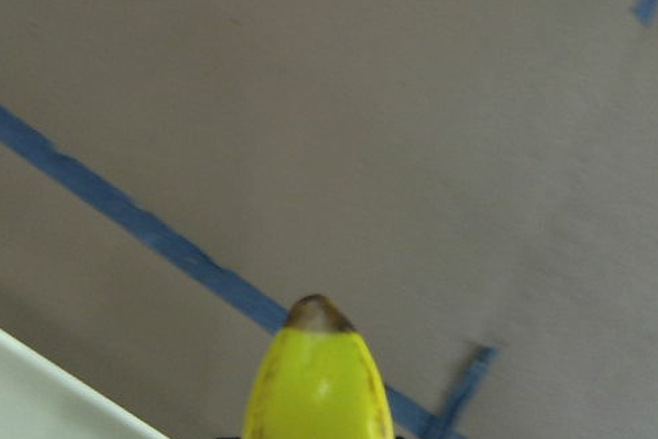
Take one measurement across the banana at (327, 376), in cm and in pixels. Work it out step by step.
Actual size ≈ 2.6 cm
Endpoints: (257, 376), (378, 376)
Size in pixels = 378 − 257 = 121 px
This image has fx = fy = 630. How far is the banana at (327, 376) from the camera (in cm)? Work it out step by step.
Depth = focal length × actual size ÷ size in pixels = 630 × 2.6 ÷ 121 = 13.5 cm
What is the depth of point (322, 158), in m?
0.235
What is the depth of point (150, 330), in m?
0.209
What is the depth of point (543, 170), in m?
0.260
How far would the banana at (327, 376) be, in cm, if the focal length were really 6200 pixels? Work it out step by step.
Depth = focal length × actual size ÷ size in pixels = 6200 × 2.6 ÷ 121 = 133.2 cm
